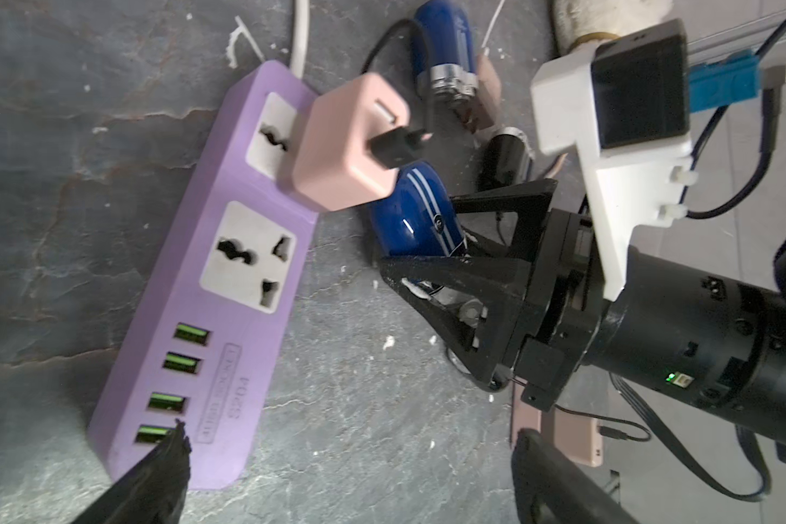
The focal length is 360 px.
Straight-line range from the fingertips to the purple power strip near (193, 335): 3 inches.
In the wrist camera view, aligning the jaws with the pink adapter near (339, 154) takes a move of 0 inches left and 2 inches up.
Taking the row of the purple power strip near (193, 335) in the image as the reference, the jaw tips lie below it.
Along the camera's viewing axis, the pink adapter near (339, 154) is 5 inches out.
